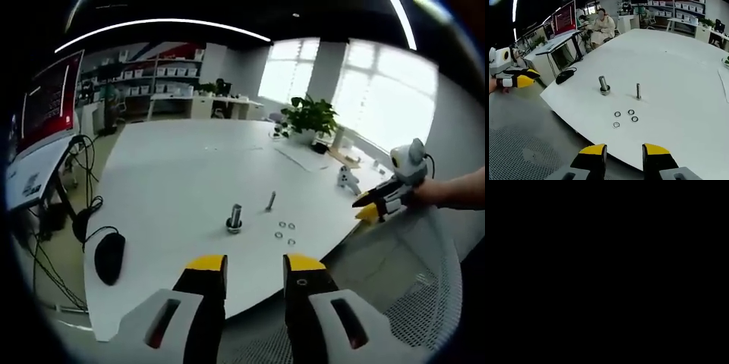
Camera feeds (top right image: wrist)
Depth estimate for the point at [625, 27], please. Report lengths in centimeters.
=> Roughly 305.7 cm
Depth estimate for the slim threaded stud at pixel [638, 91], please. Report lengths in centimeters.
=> Roughly 29.3 cm
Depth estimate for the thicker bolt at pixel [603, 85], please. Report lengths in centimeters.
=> Roughly 34.1 cm
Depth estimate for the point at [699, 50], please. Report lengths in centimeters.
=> Roughly 48.9 cm
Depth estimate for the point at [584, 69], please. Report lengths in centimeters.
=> Roughly 53.9 cm
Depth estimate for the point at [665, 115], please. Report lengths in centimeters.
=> Roughly 25.1 cm
